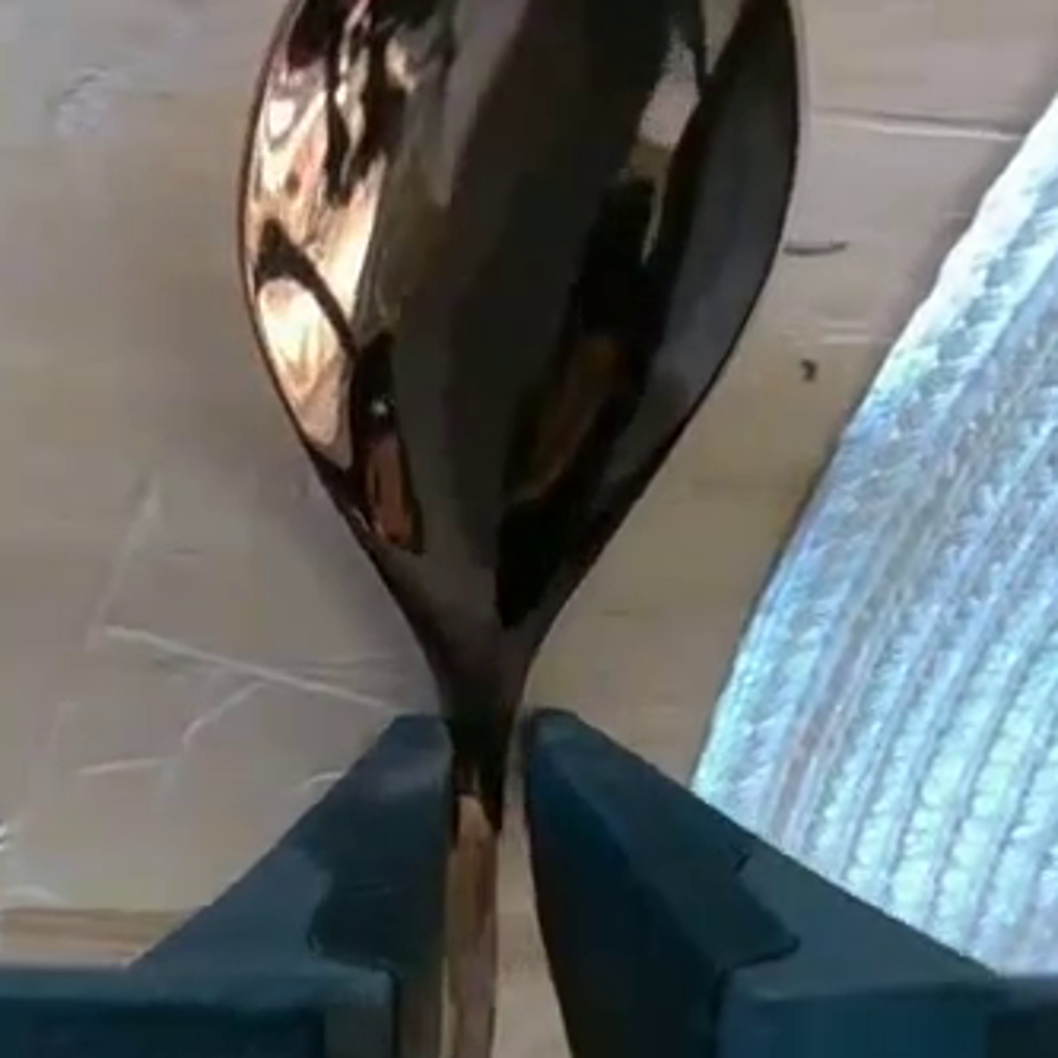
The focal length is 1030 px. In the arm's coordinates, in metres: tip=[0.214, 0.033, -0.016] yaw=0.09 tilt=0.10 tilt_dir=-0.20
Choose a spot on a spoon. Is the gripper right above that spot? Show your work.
Spoon: at (519, 163)
Going straight down, the gripper lands at: (477, 751)
Gap right in the image ≈ 0.000 m
Gap up in the image ≈ 0.058 m
Image right, in the arm's axes = (cos(yaw), sin(yaw)) = (cos(0.09), sin(0.09)) = (0.996, 0.090)
Image up, in the arm's axes = (-sin(yaw), cos(yaw)) = (-0.090, 0.996)
Move = gap right × image right + gap up × image up = 0.000 × (0.996, 0.090) + 0.058 × (-0.090, 0.996) = (-0.005, 0.058) m
Target = tip + move = (0.214, 0.033) + (-0.005, 0.058) = (0.209, 0.091) m
Length of the move = √((-0.005)² + 0.058²) = 0.058 m
Lined up (within 0.02 m)? 0.058 ≥ 0.02, so no
